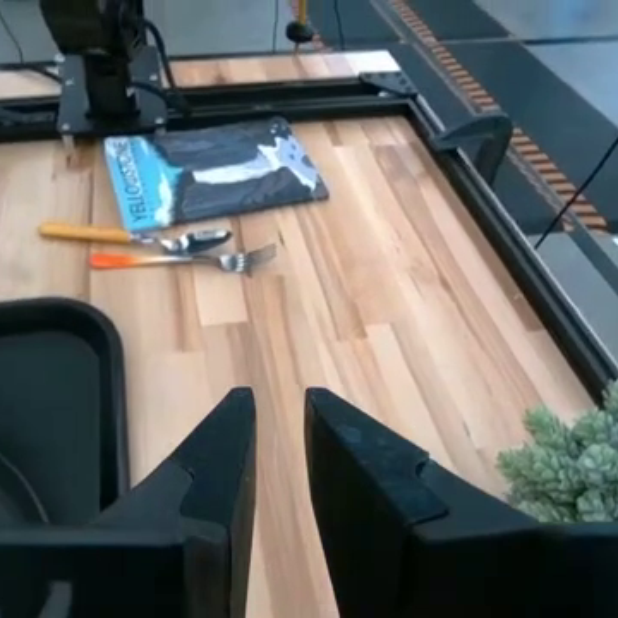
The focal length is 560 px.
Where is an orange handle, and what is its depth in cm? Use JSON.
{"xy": [52, 230], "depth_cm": 54.9}
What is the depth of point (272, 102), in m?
0.71
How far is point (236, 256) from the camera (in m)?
0.53
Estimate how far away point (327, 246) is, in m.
0.55
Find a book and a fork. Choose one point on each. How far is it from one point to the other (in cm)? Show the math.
Book: at (227, 170), depth: about 61.7 cm
Fork: at (234, 263), depth: about 52.7 cm
Gap across the image: about 11.1 cm
Depth gap = 61.7 - 52.7 = 9.0 cm
Distance = sqrt(gap across the image^2 + depth gap^2) = sqrt(11.1^2 + 9.0^2) = 14.3 cm
